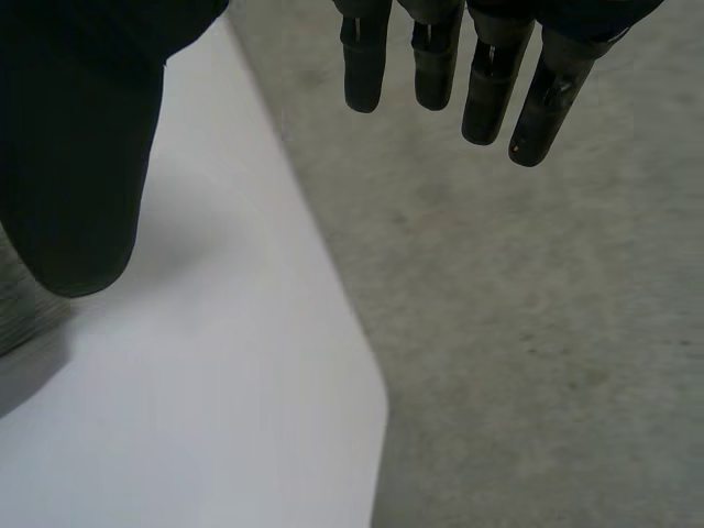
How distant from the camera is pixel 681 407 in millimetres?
565

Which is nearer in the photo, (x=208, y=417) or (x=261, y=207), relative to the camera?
(x=208, y=417)

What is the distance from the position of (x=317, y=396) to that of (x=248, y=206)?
0.192m

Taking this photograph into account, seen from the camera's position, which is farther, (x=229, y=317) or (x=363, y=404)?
(x=363, y=404)

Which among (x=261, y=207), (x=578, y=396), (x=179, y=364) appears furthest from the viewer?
(x=578, y=396)

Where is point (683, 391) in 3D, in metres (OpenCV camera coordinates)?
(0.436, 0.170, 0.558)

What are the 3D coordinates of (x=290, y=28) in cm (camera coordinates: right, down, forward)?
(-6.8, -27.7, 51.4)

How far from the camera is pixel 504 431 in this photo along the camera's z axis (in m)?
0.622

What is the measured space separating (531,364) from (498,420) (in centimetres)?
10.0

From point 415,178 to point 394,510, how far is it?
53.4 centimetres

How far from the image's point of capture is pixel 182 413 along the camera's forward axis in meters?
0.249

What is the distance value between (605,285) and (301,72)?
458 millimetres

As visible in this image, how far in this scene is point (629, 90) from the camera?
18.48 inches

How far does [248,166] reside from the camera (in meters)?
0.433

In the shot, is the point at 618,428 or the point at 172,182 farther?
the point at 618,428

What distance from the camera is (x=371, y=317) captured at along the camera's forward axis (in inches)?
23.83

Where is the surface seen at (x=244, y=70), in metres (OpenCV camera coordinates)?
(-0.126, -0.231, 0.525)

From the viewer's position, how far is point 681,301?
525 millimetres

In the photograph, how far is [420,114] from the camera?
517 mm

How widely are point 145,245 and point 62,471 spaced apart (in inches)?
4.95

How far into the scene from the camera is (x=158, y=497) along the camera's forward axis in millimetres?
221

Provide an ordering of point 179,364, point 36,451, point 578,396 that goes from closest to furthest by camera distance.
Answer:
point 36,451 < point 179,364 < point 578,396

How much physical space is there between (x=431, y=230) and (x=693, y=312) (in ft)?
1.098
